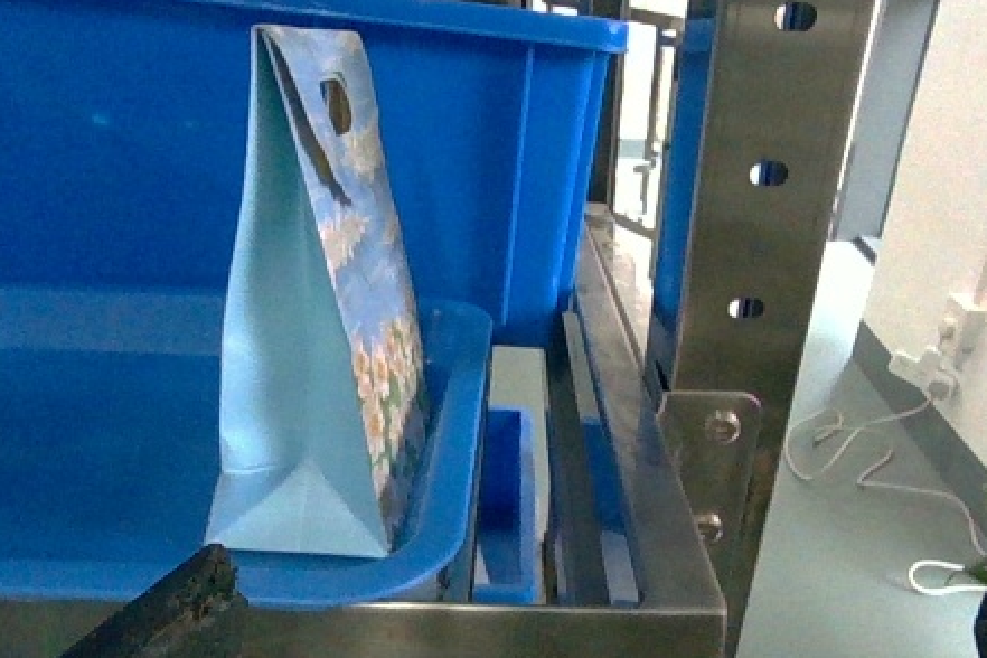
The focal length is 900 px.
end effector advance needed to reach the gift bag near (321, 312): 16.0cm
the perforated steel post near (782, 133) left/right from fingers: Right 7.0cm
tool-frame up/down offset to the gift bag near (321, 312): Down 4.6cm
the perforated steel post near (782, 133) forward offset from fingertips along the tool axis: 21.7cm
